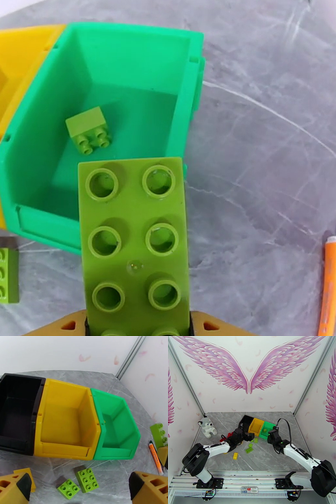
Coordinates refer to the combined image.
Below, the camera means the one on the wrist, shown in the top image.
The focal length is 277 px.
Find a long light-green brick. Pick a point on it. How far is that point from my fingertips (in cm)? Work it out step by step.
Where the fingertips would meet: at (144, 325), depth ≈ 9.0 cm
Long light-green brick: at (134, 249), depth ≈ 7.6 cm
Ahead = object depth - fingertip depth = 7.6 - 9.0 = -1.4 cm
Right of the fingertips ≈ -0.3 cm
Down from the fingertips ≈ -3.2 cm
Straight-line distance = √(ahead² + right² + down²) = √((-1.4)² + (-0.3)² + (-3.2)²) = 3.5 cm
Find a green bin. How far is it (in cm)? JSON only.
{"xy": [33, 139], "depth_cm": 19.2}
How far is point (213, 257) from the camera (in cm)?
20.7
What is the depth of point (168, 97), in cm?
25.4
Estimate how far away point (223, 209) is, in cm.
21.8
